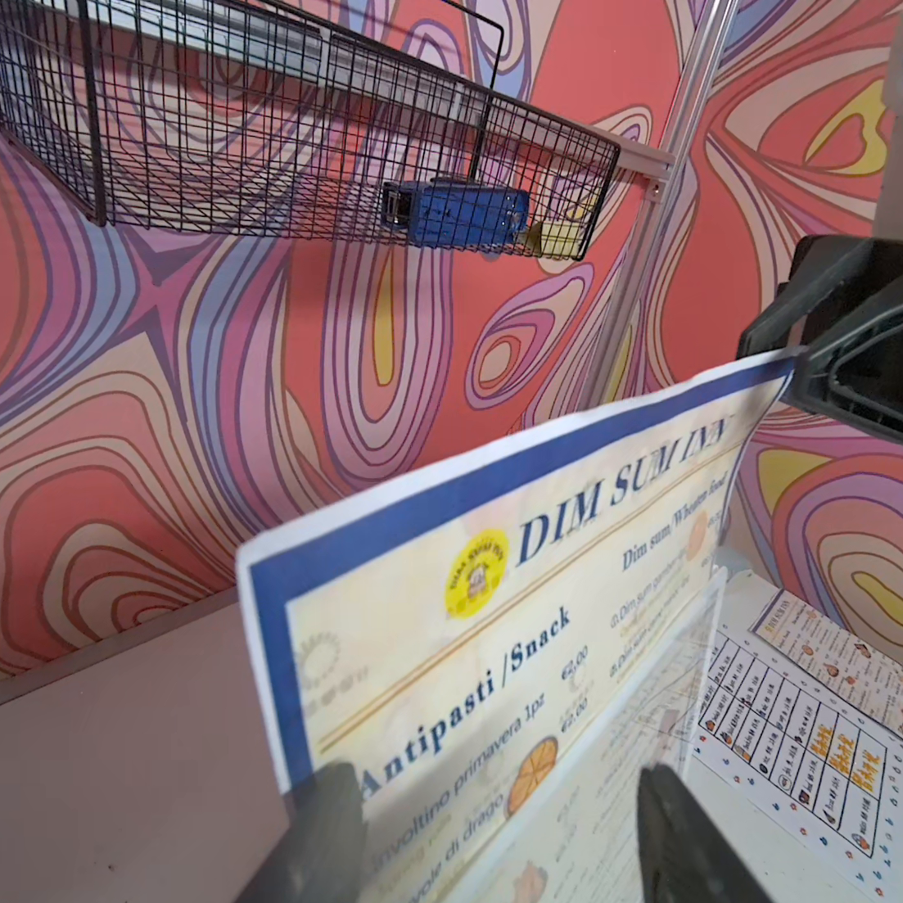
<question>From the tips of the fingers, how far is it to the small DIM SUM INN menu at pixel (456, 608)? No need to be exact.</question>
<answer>Around 3cm to the small DIM SUM INN menu at pixel (456, 608).</answer>
